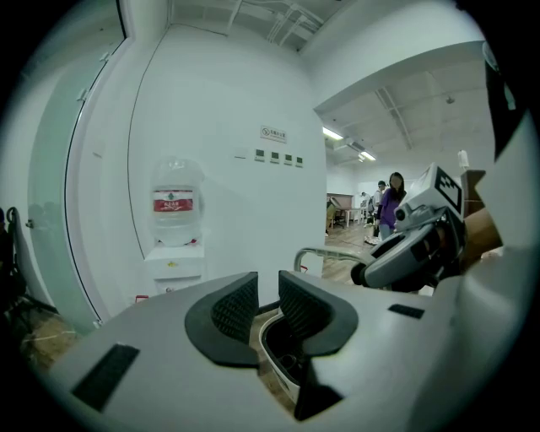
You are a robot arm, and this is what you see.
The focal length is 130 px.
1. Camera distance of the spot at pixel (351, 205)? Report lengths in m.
4.667m
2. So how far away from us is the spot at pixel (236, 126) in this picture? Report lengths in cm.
78.5cm
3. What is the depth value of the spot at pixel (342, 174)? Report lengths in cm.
424.8cm
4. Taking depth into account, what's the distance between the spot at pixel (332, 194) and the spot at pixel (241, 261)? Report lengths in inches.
163.0in
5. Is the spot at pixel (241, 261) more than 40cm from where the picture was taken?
Yes
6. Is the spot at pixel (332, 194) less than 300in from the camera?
Yes
